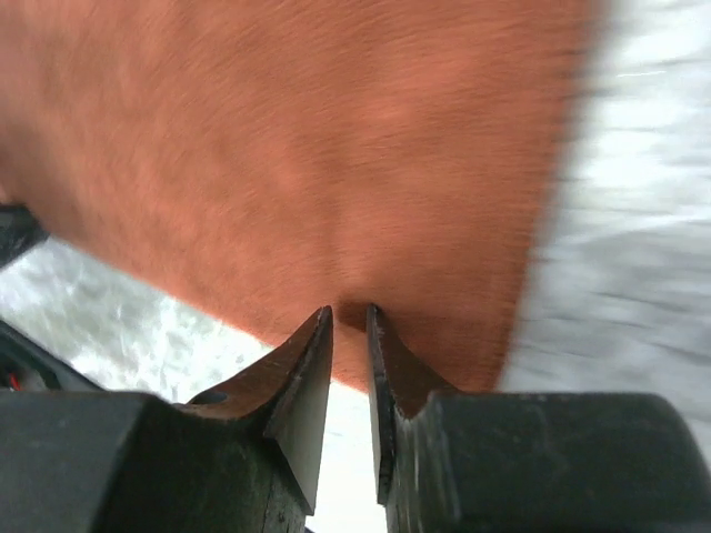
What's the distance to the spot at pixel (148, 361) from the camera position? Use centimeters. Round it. The depth is 27 centimeters.
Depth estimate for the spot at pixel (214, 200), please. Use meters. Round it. Roughly 0.17 meters.
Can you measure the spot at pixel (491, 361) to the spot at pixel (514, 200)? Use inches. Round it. Approximately 2 inches.
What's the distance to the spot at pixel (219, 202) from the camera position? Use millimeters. It's about 170 millimeters away.
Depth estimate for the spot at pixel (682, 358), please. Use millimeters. Close to 108 millimeters.
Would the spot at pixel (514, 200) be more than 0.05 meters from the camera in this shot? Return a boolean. True
